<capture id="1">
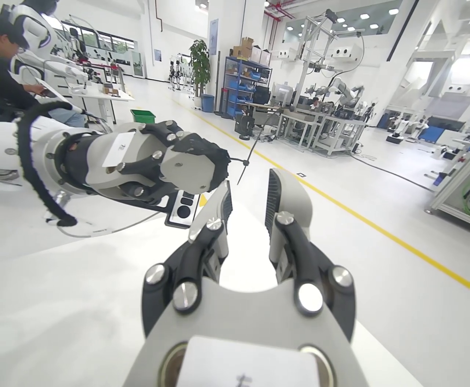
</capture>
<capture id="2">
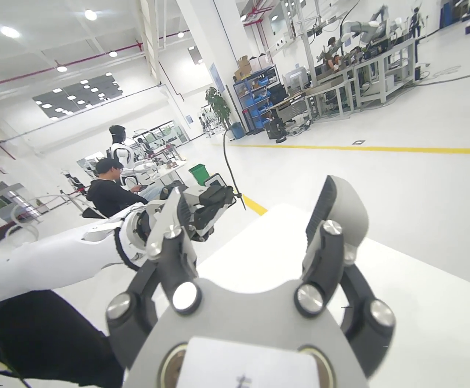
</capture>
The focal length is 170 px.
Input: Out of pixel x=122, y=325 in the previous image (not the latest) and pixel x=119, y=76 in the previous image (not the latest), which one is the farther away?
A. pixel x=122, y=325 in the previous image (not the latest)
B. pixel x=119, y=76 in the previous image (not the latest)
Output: B
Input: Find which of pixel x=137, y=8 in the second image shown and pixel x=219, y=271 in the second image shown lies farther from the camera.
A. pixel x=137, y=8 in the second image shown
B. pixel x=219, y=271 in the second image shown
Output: A
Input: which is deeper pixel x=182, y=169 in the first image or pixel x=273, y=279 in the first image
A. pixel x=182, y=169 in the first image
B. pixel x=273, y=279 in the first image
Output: B
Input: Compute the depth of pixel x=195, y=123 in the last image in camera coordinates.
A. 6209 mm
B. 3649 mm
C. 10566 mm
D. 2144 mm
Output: A
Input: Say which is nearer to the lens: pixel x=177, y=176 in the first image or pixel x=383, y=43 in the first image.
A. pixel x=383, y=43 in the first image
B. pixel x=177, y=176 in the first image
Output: B
